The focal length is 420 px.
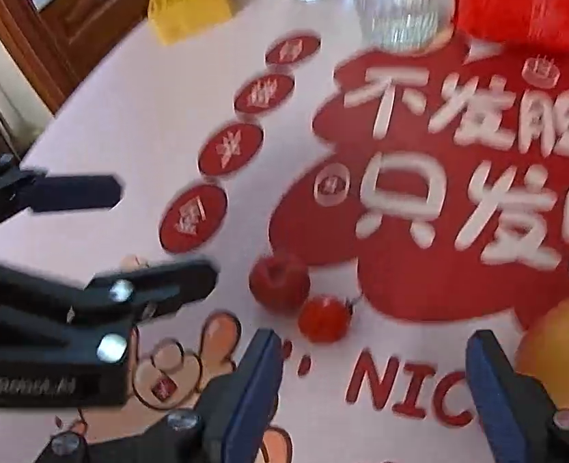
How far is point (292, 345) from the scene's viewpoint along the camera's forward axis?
0.236 m

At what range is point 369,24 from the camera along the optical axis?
0.356 metres

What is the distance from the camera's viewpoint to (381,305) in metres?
0.233

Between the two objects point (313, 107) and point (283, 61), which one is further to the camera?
point (283, 61)

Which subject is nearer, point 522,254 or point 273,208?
point 522,254

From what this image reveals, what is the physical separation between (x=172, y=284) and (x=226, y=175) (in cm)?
18.5

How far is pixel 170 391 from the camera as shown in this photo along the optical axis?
243mm

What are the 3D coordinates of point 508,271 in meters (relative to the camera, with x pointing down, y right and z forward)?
(0.024, 0.130, 0.219)

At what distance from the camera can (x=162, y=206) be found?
0.325m

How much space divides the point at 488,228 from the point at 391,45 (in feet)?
0.692

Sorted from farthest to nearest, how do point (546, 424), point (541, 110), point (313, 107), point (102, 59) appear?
point (102, 59)
point (313, 107)
point (541, 110)
point (546, 424)

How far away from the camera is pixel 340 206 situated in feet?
0.906

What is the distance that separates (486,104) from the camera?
289mm

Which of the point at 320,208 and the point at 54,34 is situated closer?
the point at 320,208

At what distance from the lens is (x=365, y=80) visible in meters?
0.338

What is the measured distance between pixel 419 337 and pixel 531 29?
0.924ft

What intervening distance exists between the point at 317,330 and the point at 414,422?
0.071 meters

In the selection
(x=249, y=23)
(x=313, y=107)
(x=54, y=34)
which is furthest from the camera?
(x=54, y=34)

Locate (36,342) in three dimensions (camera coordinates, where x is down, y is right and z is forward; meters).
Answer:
(0.030, -0.071, 0.099)

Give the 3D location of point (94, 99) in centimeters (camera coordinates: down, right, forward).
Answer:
(-15.8, -24.2, 46.2)

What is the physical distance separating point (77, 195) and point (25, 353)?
0.118 m

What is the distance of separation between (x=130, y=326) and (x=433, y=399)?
0.158m

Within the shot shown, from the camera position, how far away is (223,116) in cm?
36.3
